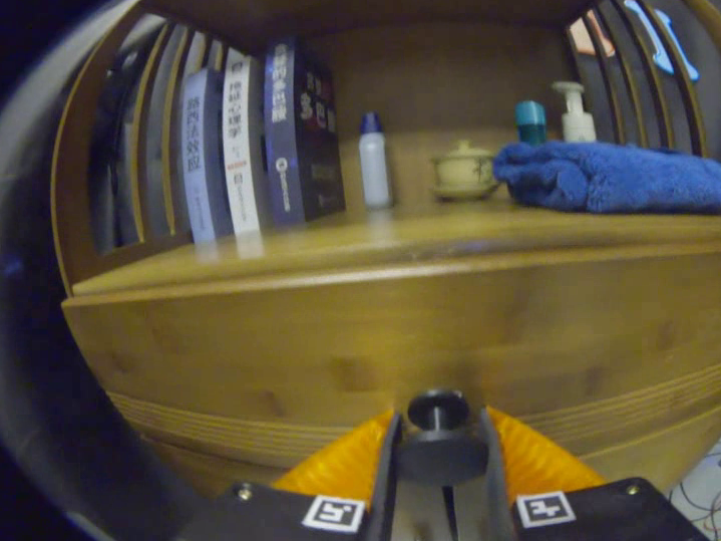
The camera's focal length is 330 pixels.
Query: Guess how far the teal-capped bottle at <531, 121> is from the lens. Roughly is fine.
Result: 33 cm.
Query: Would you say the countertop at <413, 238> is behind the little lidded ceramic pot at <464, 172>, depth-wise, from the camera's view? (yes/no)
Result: No.
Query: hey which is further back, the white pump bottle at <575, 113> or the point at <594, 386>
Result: The white pump bottle at <575, 113>.
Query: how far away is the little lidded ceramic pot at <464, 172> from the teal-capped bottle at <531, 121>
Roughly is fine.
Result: 12 cm.
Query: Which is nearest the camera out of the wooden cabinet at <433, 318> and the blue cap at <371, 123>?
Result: The wooden cabinet.
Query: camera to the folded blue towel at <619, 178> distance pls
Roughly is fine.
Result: 14 cm.
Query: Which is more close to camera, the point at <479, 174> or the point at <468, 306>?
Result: The point at <468, 306>.
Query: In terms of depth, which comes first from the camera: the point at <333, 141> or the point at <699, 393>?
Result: The point at <699, 393>.
